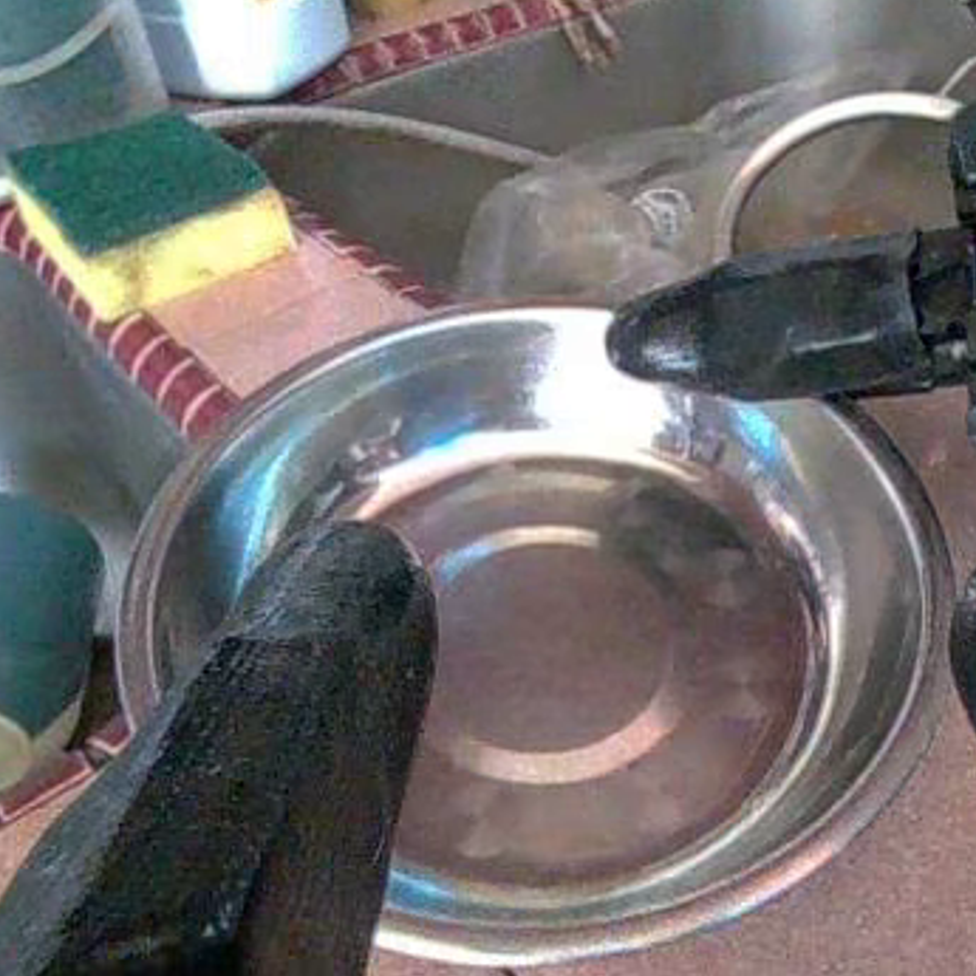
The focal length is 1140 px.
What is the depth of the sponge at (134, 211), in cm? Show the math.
Physical span ≈ 7.6 cm
Opposite edges: (41, 242), (259, 170)
Apparent span = √((259 - 41)² + (242 - 170)²) = 230 px
Depth = focal length × physical span / apparent span = 1140 × 7.6 / 230 = 37.7 cm
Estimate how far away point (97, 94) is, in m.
0.435
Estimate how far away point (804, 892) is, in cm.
19.0
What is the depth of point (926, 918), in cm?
18.4
